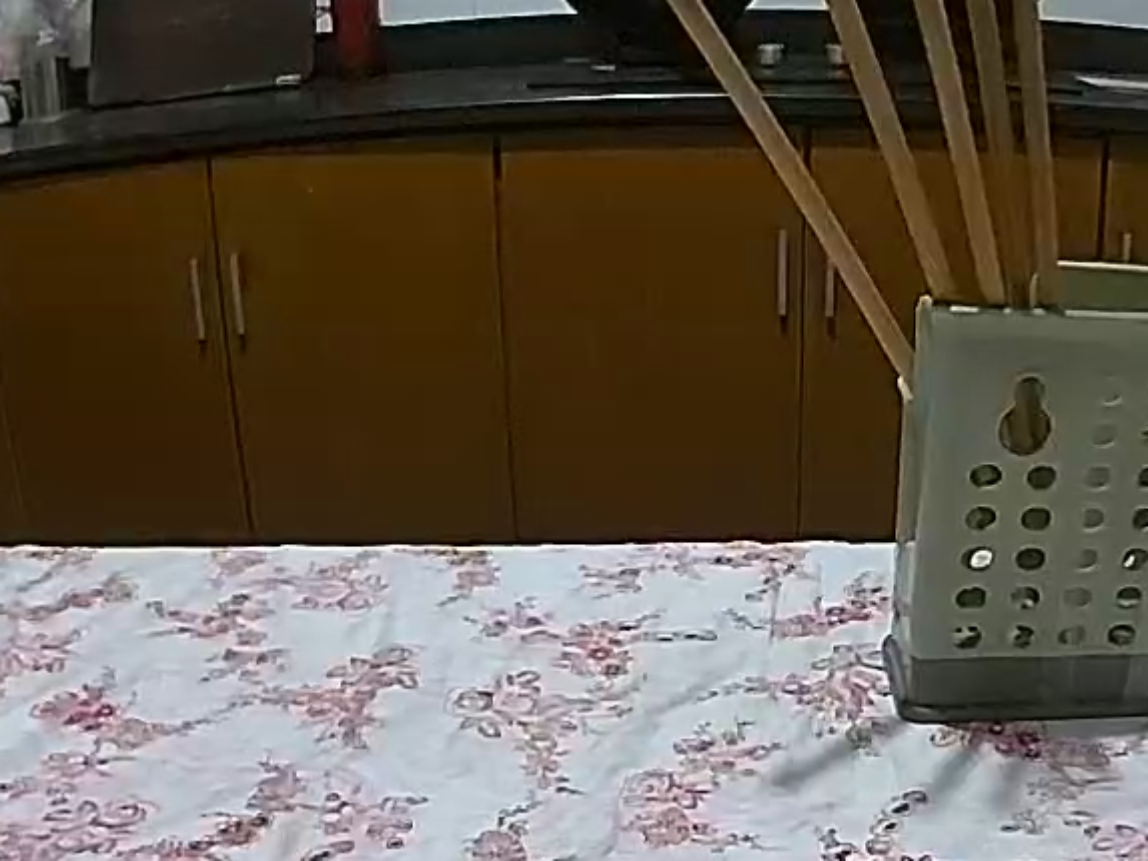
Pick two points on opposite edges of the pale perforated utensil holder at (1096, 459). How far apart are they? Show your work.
Real size ≈ 15.5 cm
Edge pixels: (1088, 716), (1122, 265)
Size in pixels = √((1122 − 1088)² + (716 − 265)²) = 452 px
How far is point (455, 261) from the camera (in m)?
1.49
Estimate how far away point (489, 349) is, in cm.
154.5
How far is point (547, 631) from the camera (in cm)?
47.2
